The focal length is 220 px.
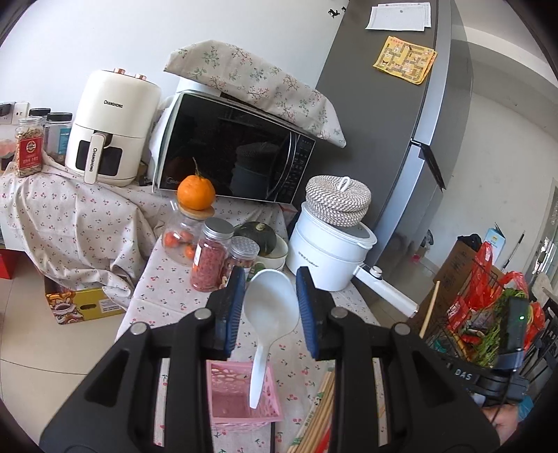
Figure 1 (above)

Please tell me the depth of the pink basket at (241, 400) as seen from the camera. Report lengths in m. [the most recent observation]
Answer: I'd estimate 0.220 m.
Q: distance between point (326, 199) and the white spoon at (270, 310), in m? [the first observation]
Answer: Somewhere around 0.359 m.
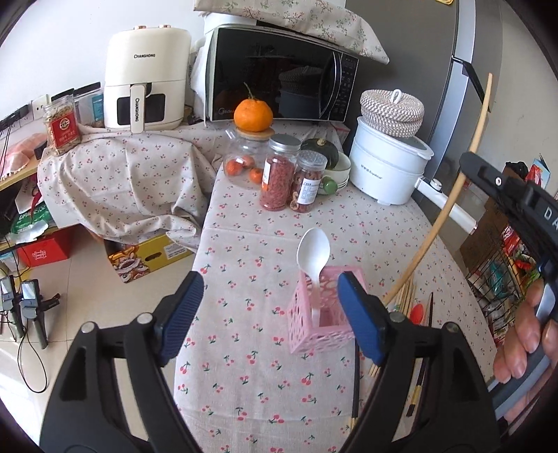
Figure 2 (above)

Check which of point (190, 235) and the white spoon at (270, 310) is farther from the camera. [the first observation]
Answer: Probably point (190, 235).
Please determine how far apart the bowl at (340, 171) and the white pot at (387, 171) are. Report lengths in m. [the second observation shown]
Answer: Roughly 0.127 m in a straight line.
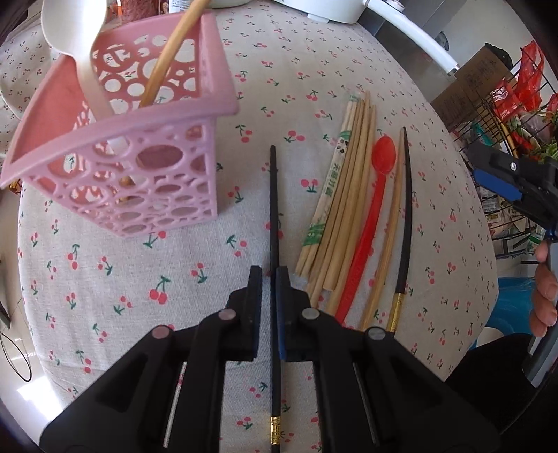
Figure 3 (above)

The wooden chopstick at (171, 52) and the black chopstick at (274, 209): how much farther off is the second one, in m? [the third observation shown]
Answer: 0.082 m, approximately.
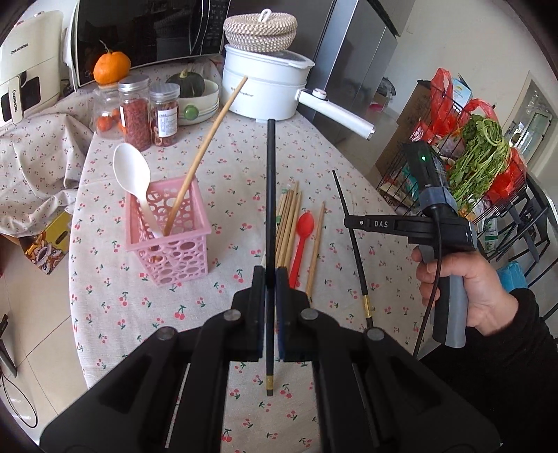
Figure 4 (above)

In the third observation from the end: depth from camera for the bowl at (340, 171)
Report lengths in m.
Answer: About 0.451 m from the camera.
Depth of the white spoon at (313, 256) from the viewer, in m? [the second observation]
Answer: The white spoon at (313, 256) sits about 0.212 m away.
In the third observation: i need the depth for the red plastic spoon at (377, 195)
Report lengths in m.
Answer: Its depth is about 0.162 m.
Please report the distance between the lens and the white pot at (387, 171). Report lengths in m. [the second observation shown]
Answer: Depth: 0.453 m.
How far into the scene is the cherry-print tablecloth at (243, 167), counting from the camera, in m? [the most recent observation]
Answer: Roughly 0.390 m from the viewpoint.
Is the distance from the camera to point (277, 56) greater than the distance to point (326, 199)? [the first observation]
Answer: yes
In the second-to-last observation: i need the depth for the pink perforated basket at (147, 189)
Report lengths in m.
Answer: Roughly 0.071 m.
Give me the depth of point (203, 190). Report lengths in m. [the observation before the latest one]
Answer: Looks like 0.087 m.
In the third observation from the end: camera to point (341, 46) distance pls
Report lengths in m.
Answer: Close to 0.438 m.
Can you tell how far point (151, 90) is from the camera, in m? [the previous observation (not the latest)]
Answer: It's roughly 0.071 m from the lens.
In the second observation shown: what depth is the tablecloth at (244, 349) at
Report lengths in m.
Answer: Maybe 0.231 m.
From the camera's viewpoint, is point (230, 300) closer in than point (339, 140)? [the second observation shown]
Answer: yes
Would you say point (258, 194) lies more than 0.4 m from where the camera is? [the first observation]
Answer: yes
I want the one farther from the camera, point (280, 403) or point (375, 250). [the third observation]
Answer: Point (375, 250) is deeper.
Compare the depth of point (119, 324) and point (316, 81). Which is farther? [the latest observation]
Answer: Point (316, 81) is the farther one.
